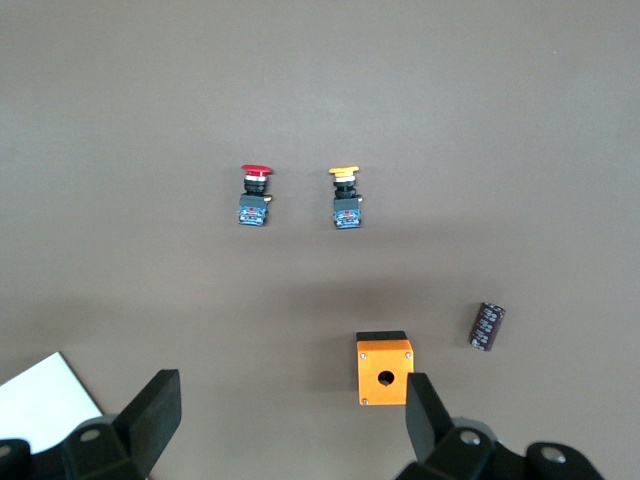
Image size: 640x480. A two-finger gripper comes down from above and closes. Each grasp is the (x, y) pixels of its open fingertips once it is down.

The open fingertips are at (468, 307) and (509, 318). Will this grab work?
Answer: Yes

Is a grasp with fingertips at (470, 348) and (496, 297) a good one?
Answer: Yes

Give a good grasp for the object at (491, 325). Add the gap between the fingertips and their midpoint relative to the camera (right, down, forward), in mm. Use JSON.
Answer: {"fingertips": [[473, 350], [495, 296]], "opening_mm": 85, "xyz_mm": [229, 117, 546]}

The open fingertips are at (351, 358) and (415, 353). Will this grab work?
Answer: Yes

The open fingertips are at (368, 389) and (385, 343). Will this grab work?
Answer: No

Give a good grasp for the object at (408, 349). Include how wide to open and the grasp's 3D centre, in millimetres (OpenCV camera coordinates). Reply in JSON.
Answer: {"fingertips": [[350, 367], [403, 365]], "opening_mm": 74, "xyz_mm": [76, 174, 538]}

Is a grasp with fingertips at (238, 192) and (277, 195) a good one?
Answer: Yes

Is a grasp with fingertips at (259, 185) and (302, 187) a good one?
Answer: No

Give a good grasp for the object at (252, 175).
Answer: [[236, 192], [279, 197]]

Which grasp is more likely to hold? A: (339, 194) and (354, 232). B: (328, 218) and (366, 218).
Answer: B

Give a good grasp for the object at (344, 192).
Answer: [[326, 199], [367, 194]]

